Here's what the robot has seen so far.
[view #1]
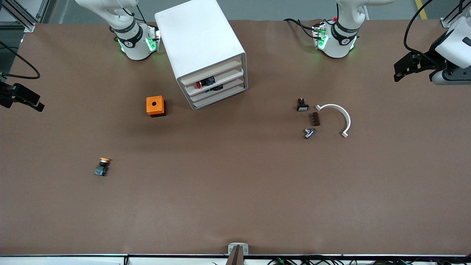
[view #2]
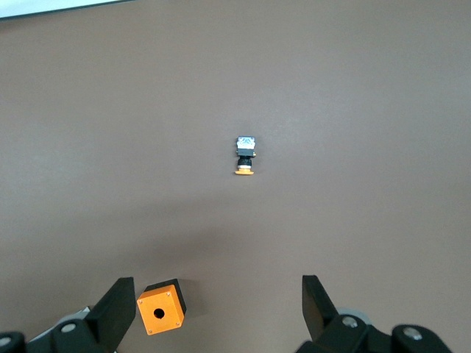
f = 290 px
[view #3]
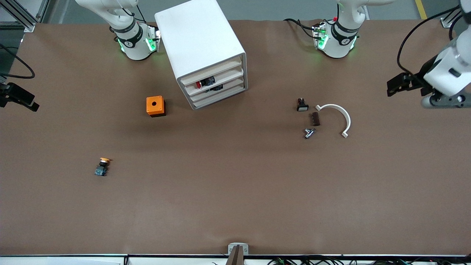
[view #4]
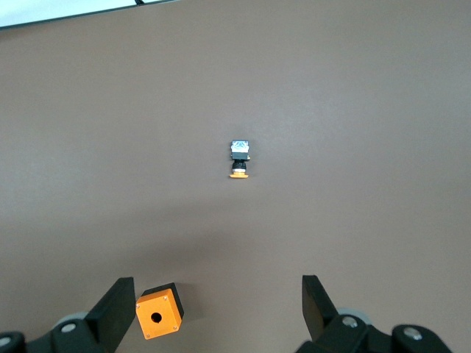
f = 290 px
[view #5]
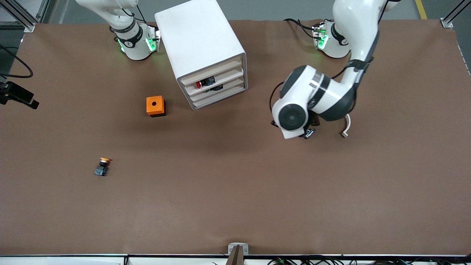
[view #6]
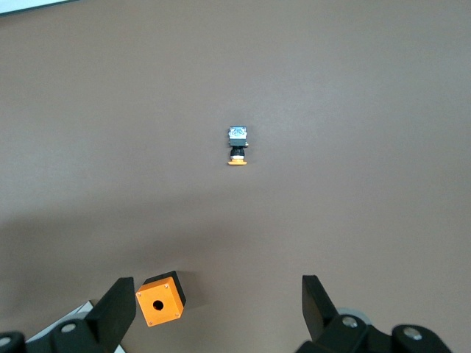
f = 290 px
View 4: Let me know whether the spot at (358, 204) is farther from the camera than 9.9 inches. Yep.
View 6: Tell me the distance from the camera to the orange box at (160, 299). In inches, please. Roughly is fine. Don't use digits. Twenty-three inches.
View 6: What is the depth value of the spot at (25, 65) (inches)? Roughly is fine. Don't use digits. Twenty-three inches.
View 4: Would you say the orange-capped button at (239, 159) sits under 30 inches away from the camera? Yep.
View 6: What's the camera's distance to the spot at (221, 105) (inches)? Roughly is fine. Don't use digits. Twenty-three inches.
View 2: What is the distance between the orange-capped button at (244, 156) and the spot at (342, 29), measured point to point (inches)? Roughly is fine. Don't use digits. Thirteen inches.
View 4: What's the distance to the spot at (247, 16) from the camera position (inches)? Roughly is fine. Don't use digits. Twenty-three inches.
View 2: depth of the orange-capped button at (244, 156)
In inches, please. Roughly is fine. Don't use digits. Twenty-three inches.
